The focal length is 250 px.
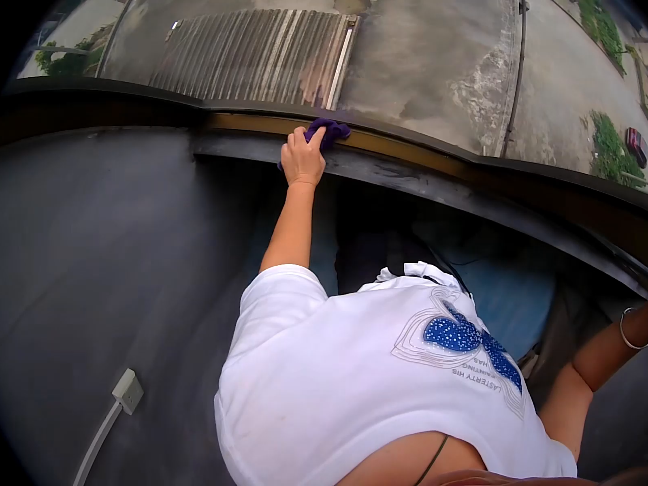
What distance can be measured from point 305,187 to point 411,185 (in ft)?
0.894

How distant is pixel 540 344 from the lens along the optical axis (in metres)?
1.557

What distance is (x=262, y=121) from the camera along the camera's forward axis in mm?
517

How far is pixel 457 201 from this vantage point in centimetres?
57.7

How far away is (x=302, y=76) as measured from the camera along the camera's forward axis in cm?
377.3

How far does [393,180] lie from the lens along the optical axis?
0.578 m

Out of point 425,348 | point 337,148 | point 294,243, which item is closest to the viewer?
point 425,348

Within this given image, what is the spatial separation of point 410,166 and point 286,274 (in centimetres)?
42.5

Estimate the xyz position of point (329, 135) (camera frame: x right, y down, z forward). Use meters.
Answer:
(0.010, -0.229, 0.500)

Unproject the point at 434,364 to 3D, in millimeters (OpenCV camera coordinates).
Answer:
(98, 108, 189)

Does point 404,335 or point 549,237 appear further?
point 549,237

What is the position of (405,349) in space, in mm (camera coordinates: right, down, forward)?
(72, 95, 201)

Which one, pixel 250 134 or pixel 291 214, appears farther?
pixel 250 134

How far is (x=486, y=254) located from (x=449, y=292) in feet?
4.194

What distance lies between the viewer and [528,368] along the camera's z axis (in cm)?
166.6

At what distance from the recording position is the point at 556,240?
0.596 meters

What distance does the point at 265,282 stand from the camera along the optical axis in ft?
0.950

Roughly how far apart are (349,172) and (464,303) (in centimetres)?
38.6

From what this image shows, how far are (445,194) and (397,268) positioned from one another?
28.9cm

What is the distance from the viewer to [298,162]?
47.1cm

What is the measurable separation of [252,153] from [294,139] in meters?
0.163

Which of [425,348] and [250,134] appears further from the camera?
[250,134]

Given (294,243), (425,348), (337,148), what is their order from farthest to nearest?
(337,148) > (294,243) > (425,348)
